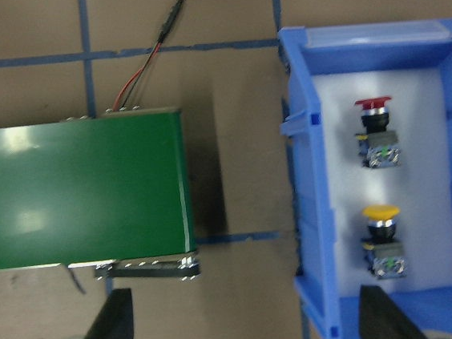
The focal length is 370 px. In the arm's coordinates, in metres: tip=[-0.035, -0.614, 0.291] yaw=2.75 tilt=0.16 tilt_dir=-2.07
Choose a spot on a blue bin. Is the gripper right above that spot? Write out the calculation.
Blue bin: pixel (437, 44)
Going straight down, the gripper lands at: (223, 220)
Error right in the image ≈ 0.231 m
Error up in the image ≈ 0.186 m
Image right, in the arm's axes = (cos(yaw), sin(yaw)) = (cos(2.75), sin(2.75)) = (-0.924, 0.382)
Image up, in the arm's axes = (-sin(yaw), cos(yaw)) = (-0.382, -0.924)
Move = error right × image right + error up × image up = 0.231 × (-0.924, 0.382) + 0.186 × (-0.382, -0.924) = (-0.284, -0.084) m
Goal = tip + move = (-0.035, -0.614) + (-0.284, -0.084) = (-0.319, -0.698) m
Distance to move = √((-0.284)² + (-0.084)²) = 0.296 m
Lined up (within 0.02 m)? 0.296 ≥ 0.02, so no
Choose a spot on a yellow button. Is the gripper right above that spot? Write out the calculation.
Yellow button: pixel (377, 212)
Going straight down, the gripper lands at: (223, 220)
Error right in the image ≈ 0.166 m
Error up in the image ≈ 0.008 m
Image right, in the arm's axes = (cos(yaw), sin(yaw)) = (cos(2.75), sin(2.75)) = (-0.924, 0.382)
Image up, in the arm's axes = (-sin(yaw), cos(yaw)) = (-0.382, -0.924)
Move = error right × image right + error up × image up = 0.166 × (-0.924, 0.382) + 0.008 × (-0.382, -0.924) = (-0.156, 0.056) m
Goal = tip + move = (-0.035, -0.614) + (-0.156, 0.056) = (-0.191, -0.558) m
Distance to move = √((-0.156)² + 0.056²) = 0.166 m
Lined up (within 0.02 m)? 0.166 ≥ 0.02, so no
